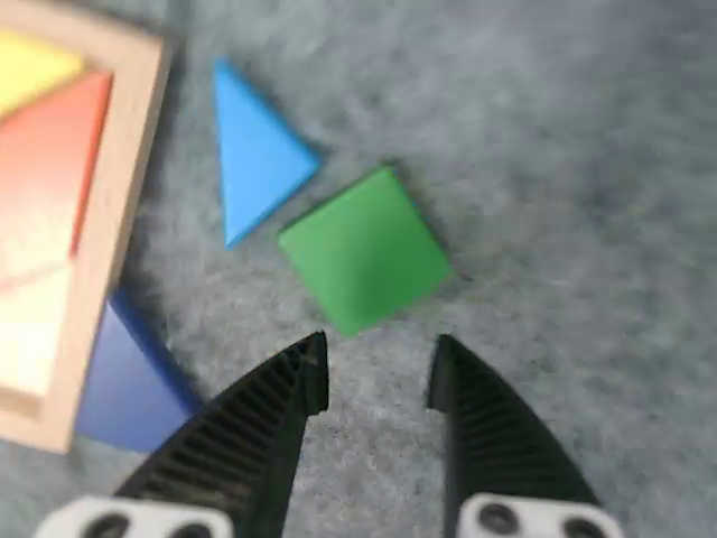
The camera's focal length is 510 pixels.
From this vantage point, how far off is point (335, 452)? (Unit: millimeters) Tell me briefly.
Looking through the camera, point (335, 452) is about 166mm away.
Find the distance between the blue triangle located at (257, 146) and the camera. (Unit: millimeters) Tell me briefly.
Measured from the camera, the blue triangle located at (257, 146) is 126mm away.
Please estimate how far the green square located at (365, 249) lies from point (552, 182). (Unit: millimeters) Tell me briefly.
Between the green square located at (365, 249) and point (552, 182), the distance is 55mm.
